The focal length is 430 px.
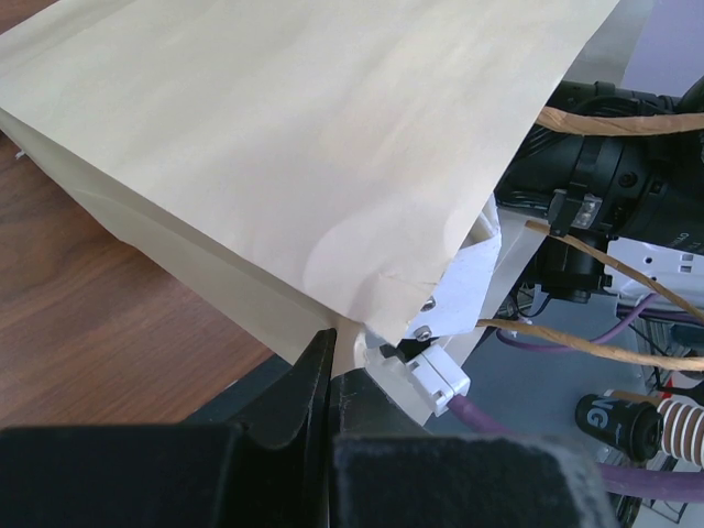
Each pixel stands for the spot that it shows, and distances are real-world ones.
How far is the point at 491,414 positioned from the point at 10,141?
23.04 inches

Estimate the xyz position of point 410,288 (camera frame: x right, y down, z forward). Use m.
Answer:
(0.014, 0.006, 0.117)

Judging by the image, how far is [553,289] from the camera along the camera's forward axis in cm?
48.8

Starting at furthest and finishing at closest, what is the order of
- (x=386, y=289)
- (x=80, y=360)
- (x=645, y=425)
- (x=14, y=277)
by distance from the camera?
(x=645, y=425) → (x=80, y=360) → (x=14, y=277) → (x=386, y=289)

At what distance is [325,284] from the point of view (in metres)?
0.120

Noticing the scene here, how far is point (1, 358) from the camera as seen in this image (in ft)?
0.923

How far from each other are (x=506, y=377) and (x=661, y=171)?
491mm

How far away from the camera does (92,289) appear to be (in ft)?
1.011

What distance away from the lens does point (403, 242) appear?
0.121 meters

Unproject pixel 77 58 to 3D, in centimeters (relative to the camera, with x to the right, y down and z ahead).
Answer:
(-14.1, -10.4, 21.2)

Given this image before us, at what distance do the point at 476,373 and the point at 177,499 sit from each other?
1.828 feet

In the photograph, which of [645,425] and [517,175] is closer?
[517,175]

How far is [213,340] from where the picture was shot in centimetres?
36.3

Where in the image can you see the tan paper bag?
(287, 154)

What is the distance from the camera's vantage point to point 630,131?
0.497 ft

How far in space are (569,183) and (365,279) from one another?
10.8 centimetres

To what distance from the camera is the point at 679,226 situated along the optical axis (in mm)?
166

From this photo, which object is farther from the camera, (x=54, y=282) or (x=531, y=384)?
(x=531, y=384)
